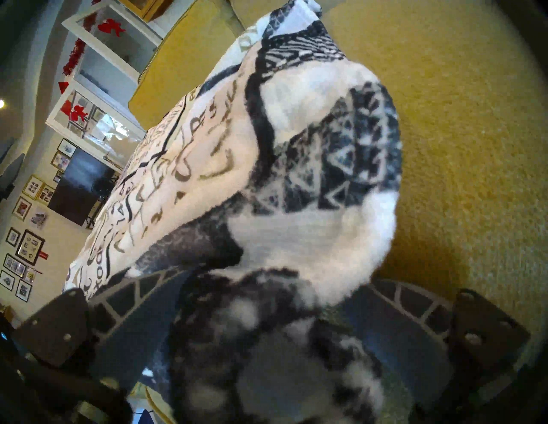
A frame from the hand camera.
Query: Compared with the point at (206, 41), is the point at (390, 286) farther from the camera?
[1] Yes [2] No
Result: [2]
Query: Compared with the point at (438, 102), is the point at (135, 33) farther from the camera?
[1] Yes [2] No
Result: [1]
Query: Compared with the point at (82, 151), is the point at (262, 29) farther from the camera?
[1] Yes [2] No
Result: [2]
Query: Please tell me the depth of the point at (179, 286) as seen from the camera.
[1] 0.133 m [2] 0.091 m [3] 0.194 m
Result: [2]
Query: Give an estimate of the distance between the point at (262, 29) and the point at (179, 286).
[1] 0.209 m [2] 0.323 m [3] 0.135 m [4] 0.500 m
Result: [2]
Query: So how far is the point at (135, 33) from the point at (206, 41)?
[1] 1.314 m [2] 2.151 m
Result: [2]
